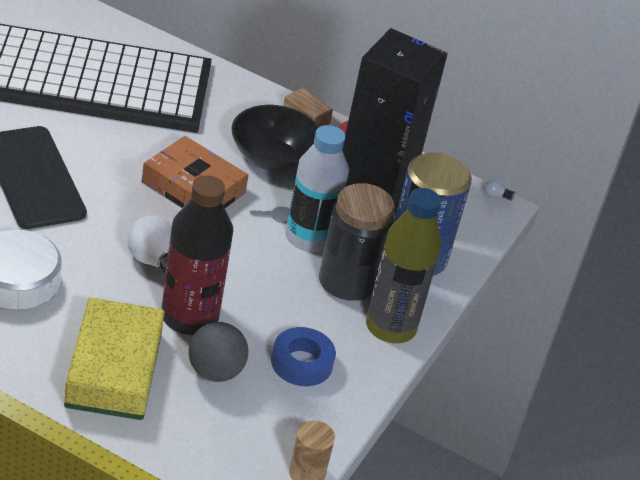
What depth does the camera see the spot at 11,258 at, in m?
The camera is 1.53 m from the spot at 11,258.

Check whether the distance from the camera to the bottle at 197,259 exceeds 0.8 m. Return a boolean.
true

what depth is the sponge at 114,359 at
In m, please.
I'd estimate 1.45 m.

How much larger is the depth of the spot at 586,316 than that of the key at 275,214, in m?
Just about 1.21 m.

